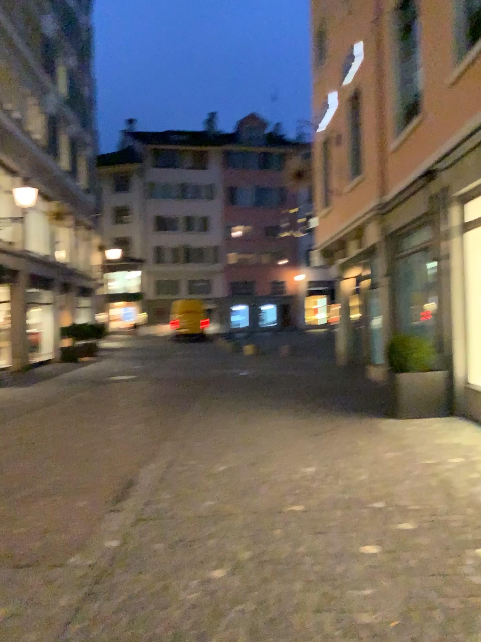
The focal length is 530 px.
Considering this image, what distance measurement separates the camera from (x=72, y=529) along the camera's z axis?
3.52 meters

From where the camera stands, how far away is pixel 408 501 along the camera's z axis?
374cm

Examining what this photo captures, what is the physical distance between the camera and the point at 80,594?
268cm

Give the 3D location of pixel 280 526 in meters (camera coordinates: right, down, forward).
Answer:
(0.26, 1.34, 3.35)

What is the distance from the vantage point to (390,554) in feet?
9.57

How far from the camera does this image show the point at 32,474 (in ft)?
15.2

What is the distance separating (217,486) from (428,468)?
5.85ft

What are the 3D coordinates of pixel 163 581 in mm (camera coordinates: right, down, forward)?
(-400, 1396, 2770)

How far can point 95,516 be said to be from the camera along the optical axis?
147 inches

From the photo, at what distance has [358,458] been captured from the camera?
4.79 m

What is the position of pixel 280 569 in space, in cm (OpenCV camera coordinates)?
(22, 135, 281)

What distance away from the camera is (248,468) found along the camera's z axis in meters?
4.62

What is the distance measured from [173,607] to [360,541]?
1.16 m

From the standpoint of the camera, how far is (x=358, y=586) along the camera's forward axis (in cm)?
259
